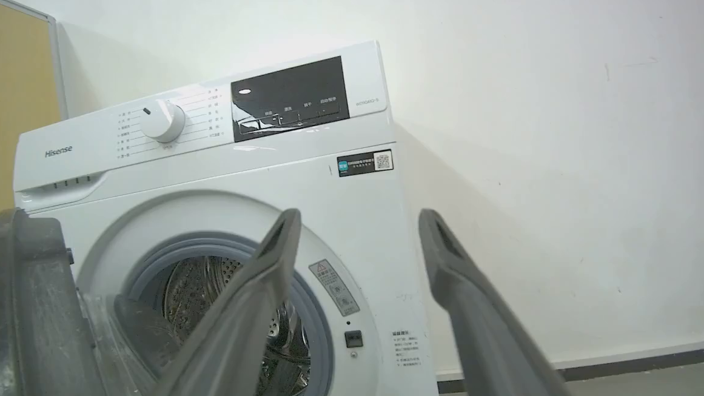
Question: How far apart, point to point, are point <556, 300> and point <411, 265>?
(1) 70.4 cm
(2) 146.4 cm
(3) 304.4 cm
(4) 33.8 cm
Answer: 1

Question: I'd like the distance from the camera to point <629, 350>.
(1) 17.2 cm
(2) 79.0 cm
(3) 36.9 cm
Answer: 2

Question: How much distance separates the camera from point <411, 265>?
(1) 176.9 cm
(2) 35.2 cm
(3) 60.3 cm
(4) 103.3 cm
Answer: 2

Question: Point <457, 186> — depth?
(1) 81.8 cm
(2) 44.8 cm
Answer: 1

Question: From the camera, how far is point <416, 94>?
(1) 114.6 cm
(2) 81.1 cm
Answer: 2

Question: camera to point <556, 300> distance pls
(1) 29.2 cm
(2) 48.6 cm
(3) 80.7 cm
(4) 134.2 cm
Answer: 3

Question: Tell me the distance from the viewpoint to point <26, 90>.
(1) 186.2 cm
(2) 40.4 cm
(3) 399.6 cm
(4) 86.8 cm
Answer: 4

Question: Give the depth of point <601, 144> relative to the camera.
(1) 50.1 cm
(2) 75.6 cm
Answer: 2

